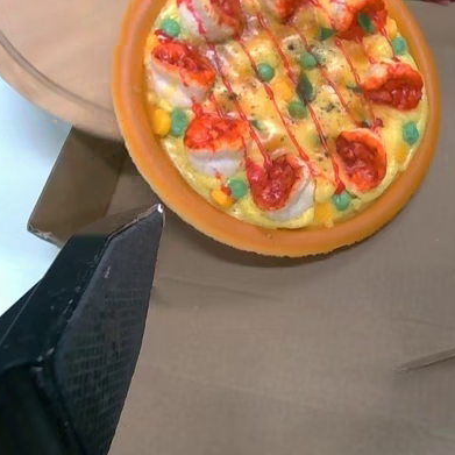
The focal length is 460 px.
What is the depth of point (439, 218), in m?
0.24
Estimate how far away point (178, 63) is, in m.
0.22
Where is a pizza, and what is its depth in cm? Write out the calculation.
Position in the image: (286, 105)
Opposite edges: (145, 101), (423, 82)
Apparent span = √((423 − 145)² + (101 − 82)²) = 279 px
Real span ≈ 14.0 cm
Depth = focal length × real span / apparent span = 460 × 14.0 / 279 = 23.1 cm
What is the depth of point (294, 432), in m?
0.20
